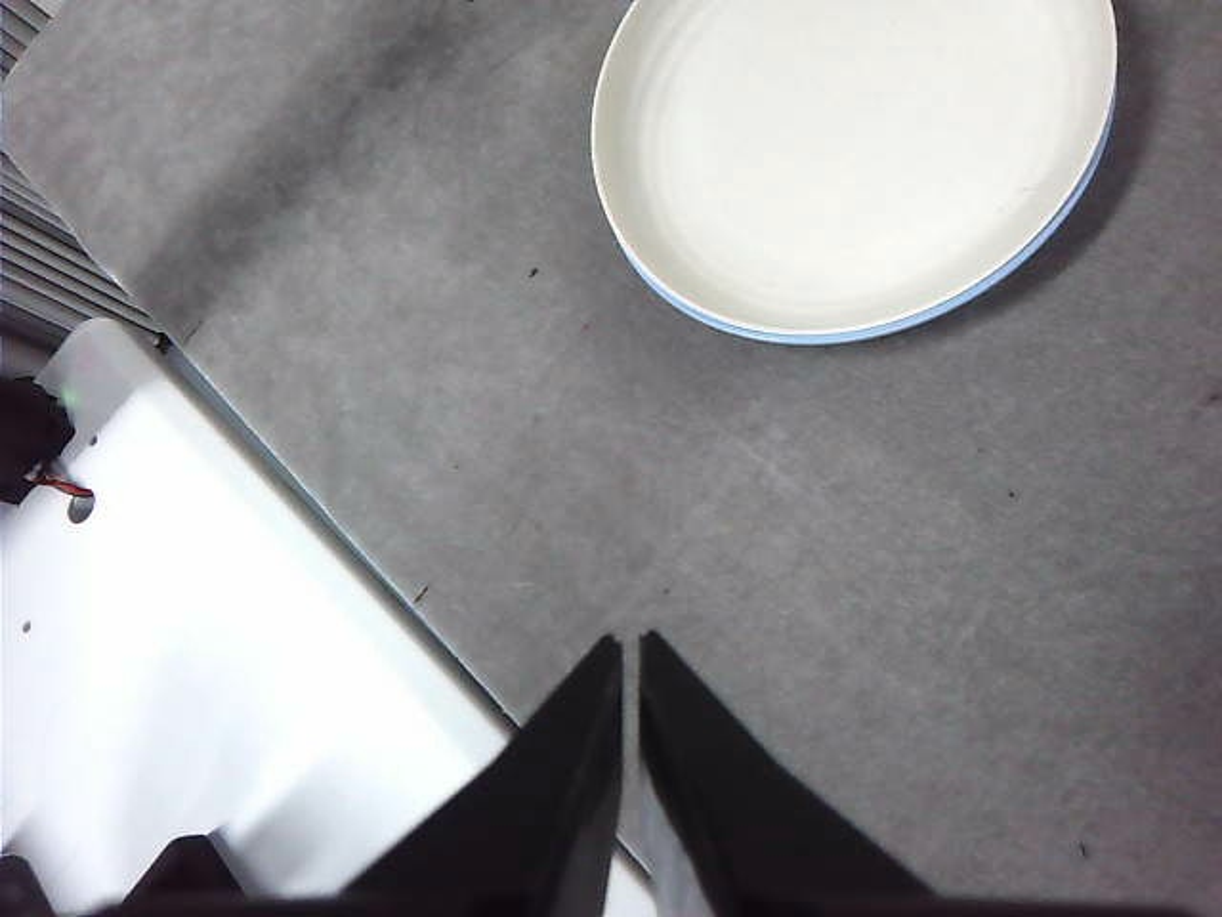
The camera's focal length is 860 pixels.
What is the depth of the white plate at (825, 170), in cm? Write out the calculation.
Physical size ~ 19.2 cm
Edge pixels: (596, 171), (1091, 171)
Apparent size = 1091 - 596 = 495 px
Distance = focal length * physical size / apparent size = 860 * 19.2 / 495 = 33.4 cm
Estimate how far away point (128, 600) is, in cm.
43.4
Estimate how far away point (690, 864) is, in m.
0.082
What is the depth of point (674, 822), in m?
0.090
